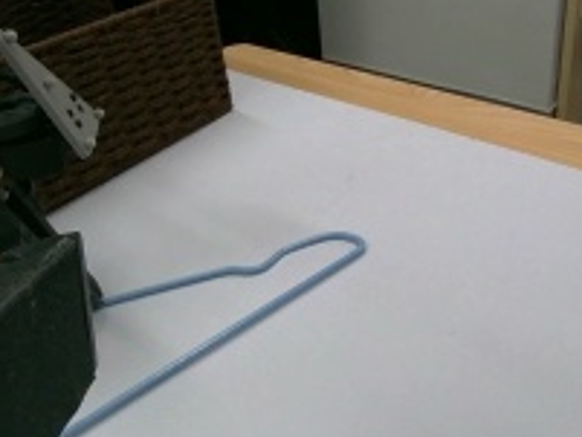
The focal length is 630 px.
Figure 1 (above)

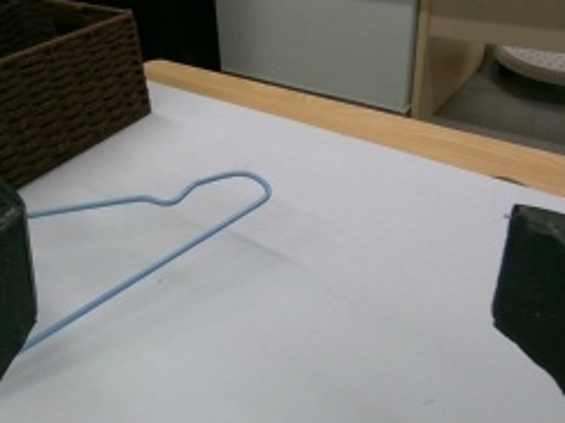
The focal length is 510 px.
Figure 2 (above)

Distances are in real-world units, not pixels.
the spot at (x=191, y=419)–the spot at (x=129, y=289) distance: 11.7 cm
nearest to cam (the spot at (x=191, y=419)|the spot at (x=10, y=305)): the spot at (x=10, y=305)
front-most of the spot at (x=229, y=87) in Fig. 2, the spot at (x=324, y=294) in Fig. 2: the spot at (x=324, y=294) in Fig. 2
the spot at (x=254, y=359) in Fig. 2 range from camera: 30.7 cm
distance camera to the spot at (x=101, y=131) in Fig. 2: 51.9 cm
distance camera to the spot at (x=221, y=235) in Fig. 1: 43.9 cm
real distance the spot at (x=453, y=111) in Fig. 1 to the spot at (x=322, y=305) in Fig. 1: 28.0 cm
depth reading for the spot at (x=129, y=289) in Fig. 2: 35.8 cm
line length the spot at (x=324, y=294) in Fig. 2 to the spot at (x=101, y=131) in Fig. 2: 31.4 cm
